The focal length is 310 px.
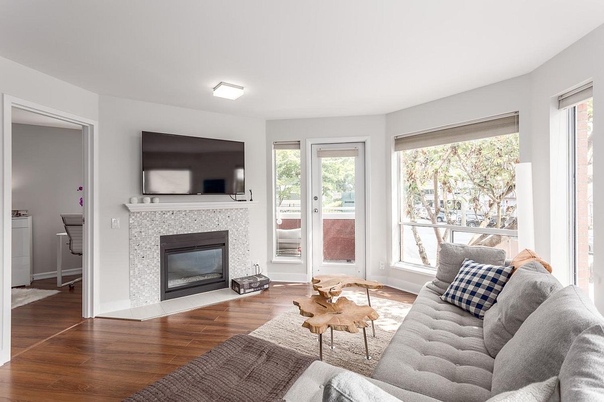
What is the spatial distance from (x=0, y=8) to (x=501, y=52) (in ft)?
11.8

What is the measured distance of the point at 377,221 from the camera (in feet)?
15.2

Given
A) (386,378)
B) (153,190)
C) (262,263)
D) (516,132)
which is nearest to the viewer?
(386,378)

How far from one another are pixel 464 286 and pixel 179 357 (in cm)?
234

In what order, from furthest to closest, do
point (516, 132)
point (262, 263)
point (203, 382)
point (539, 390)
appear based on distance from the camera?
1. point (262, 263)
2. point (516, 132)
3. point (203, 382)
4. point (539, 390)

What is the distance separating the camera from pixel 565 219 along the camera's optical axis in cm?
280

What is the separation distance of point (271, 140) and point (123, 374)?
348cm

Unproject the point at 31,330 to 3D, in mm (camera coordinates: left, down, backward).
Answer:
(2698, 1298, -3113)

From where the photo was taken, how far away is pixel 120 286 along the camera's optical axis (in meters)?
3.69

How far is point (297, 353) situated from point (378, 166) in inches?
117

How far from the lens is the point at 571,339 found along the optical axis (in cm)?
104

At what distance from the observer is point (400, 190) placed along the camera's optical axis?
454cm

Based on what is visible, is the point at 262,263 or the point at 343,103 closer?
the point at 343,103

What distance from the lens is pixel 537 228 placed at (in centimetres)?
299

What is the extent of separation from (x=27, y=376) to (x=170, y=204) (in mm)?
2084

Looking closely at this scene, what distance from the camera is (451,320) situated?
84.8 inches

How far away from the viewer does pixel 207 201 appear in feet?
14.5

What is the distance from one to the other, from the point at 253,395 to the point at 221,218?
2776 mm

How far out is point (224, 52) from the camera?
2549 mm

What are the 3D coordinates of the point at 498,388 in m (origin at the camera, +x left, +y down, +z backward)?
(-0.76, 0.72, -1.21)

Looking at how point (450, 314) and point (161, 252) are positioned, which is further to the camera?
point (161, 252)

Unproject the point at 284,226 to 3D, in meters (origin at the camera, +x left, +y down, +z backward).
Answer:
(0.27, 0.41, -4.89)

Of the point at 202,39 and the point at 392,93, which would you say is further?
the point at 392,93
